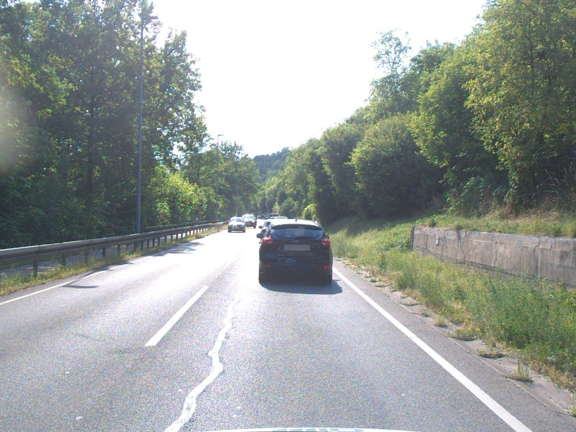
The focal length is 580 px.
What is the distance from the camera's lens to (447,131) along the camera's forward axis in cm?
2425

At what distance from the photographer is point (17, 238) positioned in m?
21.1

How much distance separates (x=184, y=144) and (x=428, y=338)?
3738cm

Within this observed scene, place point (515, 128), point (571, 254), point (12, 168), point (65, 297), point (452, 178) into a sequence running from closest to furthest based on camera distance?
point (571, 254), point (65, 297), point (515, 128), point (12, 168), point (452, 178)

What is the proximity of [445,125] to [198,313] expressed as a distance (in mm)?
17470

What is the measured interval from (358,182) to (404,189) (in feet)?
14.3

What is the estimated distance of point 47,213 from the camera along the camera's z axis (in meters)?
23.8

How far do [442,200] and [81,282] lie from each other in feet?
60.0

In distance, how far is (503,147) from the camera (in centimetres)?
1709

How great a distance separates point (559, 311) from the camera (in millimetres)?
7619

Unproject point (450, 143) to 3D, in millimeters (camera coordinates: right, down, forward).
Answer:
(6528, -2768, 23312)

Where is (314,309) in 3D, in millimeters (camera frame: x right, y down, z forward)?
(452, 1489, 9738)

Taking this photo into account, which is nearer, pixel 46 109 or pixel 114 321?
pixel 114 321

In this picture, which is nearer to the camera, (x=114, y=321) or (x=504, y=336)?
(x=504, y=336)

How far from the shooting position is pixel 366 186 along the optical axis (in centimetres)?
3492

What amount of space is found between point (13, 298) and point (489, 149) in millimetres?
16104

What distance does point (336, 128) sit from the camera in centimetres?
5091

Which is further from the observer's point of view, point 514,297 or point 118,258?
point 118,258

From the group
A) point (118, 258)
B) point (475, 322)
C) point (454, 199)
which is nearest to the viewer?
point (475, 322)

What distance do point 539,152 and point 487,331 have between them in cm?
1021

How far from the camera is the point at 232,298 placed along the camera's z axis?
36.0 feet

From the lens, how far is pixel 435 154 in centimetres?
2441

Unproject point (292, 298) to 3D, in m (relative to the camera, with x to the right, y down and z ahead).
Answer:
(0.08, 1.49, 10.97)
